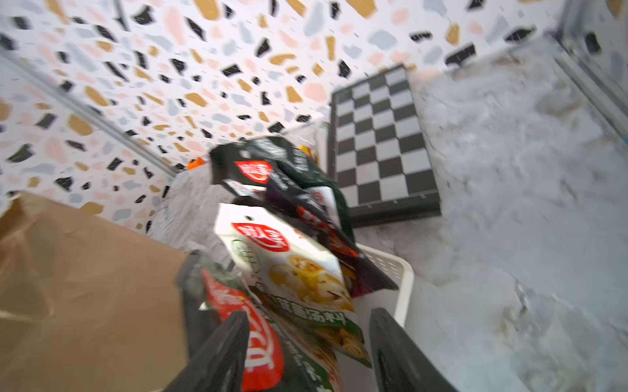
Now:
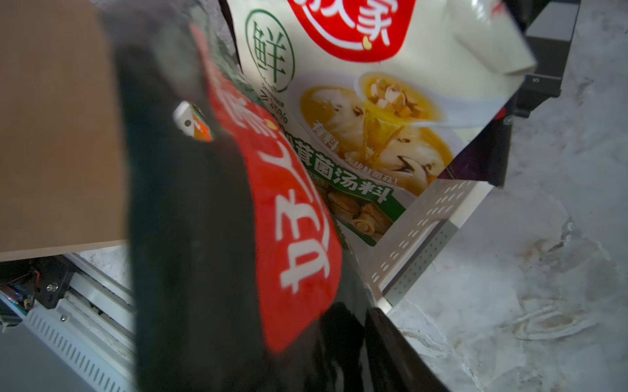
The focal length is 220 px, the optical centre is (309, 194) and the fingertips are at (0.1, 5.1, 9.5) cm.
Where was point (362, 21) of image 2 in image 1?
[273, 238]
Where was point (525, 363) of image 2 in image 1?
out of view
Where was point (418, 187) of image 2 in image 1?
[350, 306]
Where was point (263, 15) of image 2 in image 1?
[237, 241]
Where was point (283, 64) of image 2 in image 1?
[253, 259]
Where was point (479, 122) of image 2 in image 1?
[336, 268]
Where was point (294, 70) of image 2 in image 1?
[259, 260]
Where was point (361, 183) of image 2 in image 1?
[324, 315]
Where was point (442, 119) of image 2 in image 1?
[326, 268]
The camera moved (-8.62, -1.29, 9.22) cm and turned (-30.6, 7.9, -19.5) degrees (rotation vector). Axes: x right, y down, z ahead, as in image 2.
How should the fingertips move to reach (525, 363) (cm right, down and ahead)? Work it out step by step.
Match in image 1: out of view, so can't triangulate
Depth ≈ 21.8 cm
Right of the camera ≈ 21.5 cm
Down from the camera ≈ 15.7 cm
Offset = (right, down, depth) − fingertips = (21.5, 15.7, 21.8) − (0.1, 5.1, 9.5) = (21.4, 10.6, 12.3) cm
If I closed now, would that point be between the fingertips? no
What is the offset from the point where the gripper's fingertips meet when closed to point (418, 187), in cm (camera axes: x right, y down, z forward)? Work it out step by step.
Match in image 1: (350, 306)
Lens distortion: small
Corrected for the turn = (350, 306) rotated by (30.6, -7.9, 19.5) degrees = (300, 183)
Parallax in x = 300 − 418 = -118 px
Pixels from centre = 300 − 309 = -9 px
Depth = (focal length × move right − pixels from centre × move ahead) / parallax = (220 × (-8.62) − (-9) × 9.22) / (-118) = (-1896.4 − (-82.98)) / (-118) = -1813.42 / (-118) = 15.4 cm
Right of the camera = (x − centre x) × depth / focal length = (418 − 309) × 15.4 / 220 = 7.6 cm
Down from the camera = (y − centre y) × depth / focal length = (187 − 194) × 15.4 / 220 = -0.5 cm
Offset = (right, down, depth) − fingertips = (7.6, -0.5, 15.4) − (0.1, 5.1, 9.5) = (7.5, -5.6, 5.9) cm
If I closed now, would that point be between the fingertips? no
